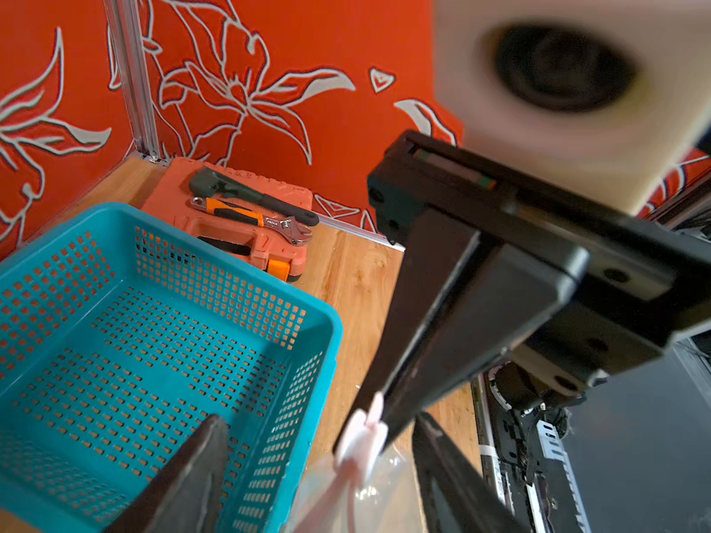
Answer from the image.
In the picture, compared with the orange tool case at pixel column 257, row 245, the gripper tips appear lower.
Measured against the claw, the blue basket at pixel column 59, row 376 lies left.
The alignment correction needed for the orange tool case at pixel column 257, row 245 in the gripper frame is 0.09 metres to the left and 0.11 metres down.
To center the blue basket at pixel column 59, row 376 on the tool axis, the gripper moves 0.30 metres to the left and 0.19 metres down.
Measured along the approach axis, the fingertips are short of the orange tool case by 0.37 metres.
